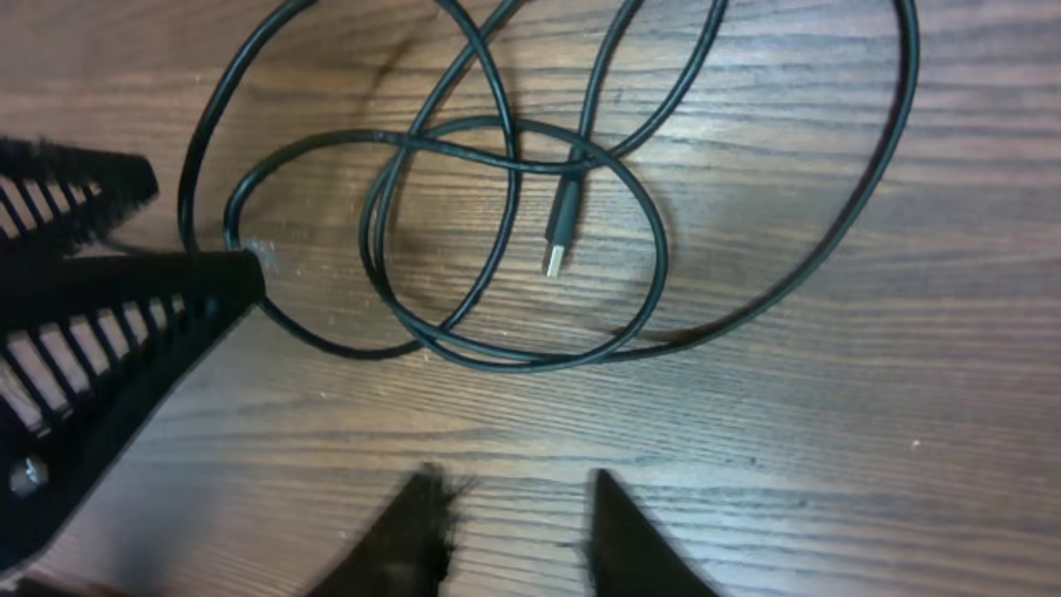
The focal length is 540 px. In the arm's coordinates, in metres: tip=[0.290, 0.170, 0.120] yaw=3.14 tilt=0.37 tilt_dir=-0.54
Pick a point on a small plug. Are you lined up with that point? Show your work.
Small plug: pixel (569, 191)
Going straight down, the gripper lands at: (630, 310)
Error right in the image ≈ -0.023 m
Error up in the image ≈ 0.046 m
Image right, in the arm's axes = (cos(yaw), sin(yaw)) = (cos(3.14), sin(3.14)) = (-1.000, 0.002)
Image up, in the arm's axes = (-sin(yaw), cos(yaw)) = (-0.002, -1.000)
Move = error right × image right + error up × image up = -0.023 × (-1.000, 0.002) + 0.046 × (-0.002, -1.000) = (0.023, -0.046) m
Target = tip + move = (0.290, 0.170) + (0.023, -0.046) = (0.313, 0.124) m
Distance to move = √(0.023² + (-0.046)²) = 0.051 m
Lined up (within 0.02 m)? 0.051 ≥ 0.02, so no
